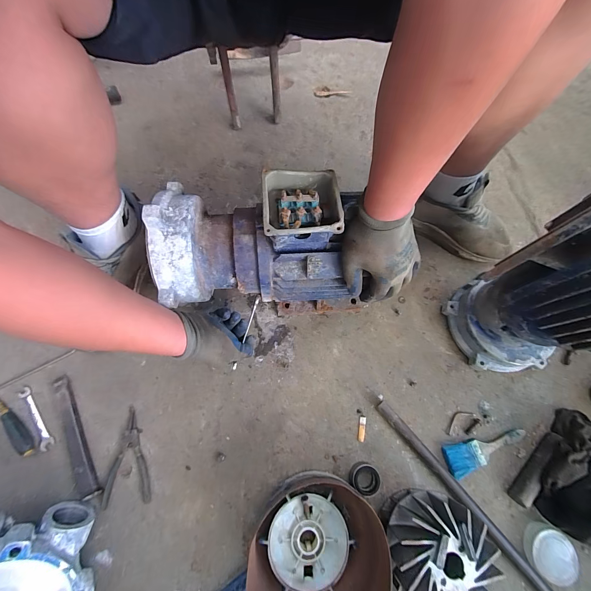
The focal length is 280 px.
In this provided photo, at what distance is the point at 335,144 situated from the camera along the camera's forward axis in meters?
0.72

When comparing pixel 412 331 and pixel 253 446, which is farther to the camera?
pixel 412 331

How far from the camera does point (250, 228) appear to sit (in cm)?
43.4

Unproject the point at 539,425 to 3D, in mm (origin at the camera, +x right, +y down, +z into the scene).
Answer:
(440, 234, 507)

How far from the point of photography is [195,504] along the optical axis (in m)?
0.46

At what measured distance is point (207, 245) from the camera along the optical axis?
0.44m

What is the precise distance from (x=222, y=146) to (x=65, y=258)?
0.55 meters

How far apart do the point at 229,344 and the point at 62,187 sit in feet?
0.90

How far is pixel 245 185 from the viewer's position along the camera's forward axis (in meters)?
0.67

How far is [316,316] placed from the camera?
56.1 centimetres

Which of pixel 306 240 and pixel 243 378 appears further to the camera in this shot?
pixel 243 378

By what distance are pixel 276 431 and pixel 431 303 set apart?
0.39m

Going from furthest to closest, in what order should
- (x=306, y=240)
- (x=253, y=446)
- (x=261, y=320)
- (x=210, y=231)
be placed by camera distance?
(x=261, y=320) → (x=253, y=446) → (x=210, y=231) → (x=306, y=240)

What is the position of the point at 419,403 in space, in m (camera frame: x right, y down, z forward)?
(0.228, 0.198, 0.516)

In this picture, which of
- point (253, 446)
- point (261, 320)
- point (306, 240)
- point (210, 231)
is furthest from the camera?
point (261, 320)

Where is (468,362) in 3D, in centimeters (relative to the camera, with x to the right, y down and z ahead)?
(32.8, 12.8, 53.2)

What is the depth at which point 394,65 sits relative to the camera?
23.6 cm

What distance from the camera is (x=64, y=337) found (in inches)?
10.92

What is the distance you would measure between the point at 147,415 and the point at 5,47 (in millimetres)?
494

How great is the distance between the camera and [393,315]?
0.57m

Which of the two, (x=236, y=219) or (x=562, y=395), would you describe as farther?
(x=562, y=395)

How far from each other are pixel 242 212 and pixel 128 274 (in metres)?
0.24

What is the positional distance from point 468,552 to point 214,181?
785mm
